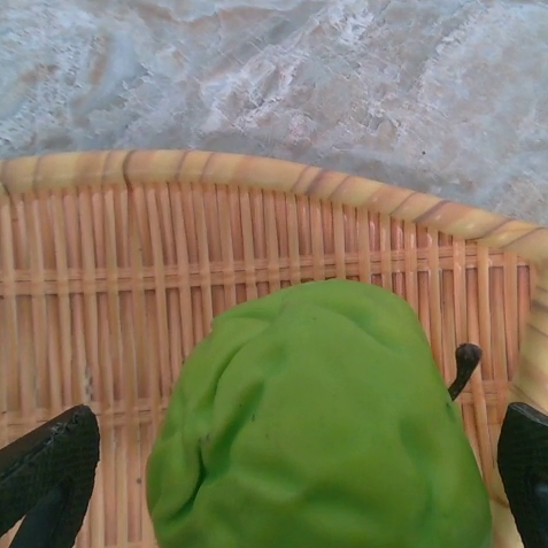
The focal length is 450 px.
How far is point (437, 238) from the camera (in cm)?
12.7
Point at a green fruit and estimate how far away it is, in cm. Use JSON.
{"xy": [317, 422], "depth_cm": 7.2}
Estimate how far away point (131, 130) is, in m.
0.151
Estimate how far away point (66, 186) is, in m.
0.120
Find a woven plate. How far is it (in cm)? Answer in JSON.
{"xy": [64, 284], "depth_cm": 12.5}
